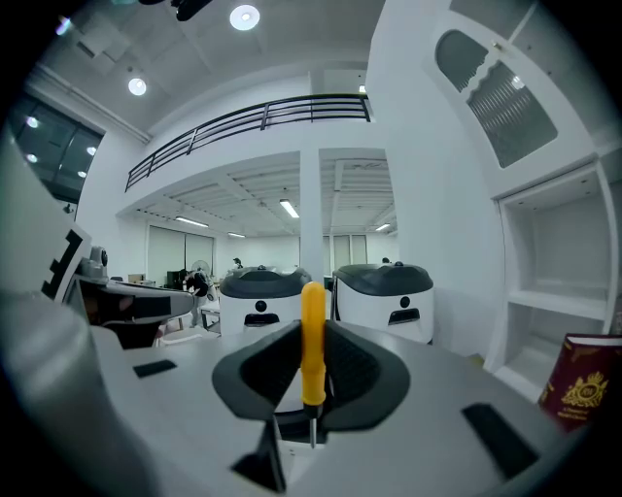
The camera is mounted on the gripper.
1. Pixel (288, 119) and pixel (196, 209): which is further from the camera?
Pixel (196, 209).
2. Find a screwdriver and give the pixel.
(311, 341)
